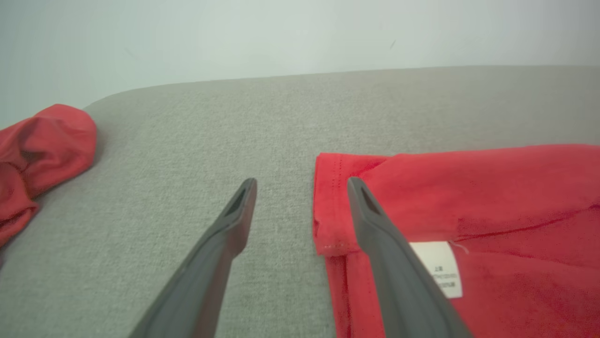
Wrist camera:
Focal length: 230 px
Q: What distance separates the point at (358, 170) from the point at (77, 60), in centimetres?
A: About 66.2 centimetres
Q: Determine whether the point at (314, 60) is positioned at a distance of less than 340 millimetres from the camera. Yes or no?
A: No
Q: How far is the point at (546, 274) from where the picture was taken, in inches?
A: About 4.8 inches
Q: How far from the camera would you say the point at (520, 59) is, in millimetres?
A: About 520 millimetres
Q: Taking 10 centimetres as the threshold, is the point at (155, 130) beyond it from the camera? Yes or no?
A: Yes
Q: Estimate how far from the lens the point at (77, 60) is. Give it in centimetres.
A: About 46.9 centimetres
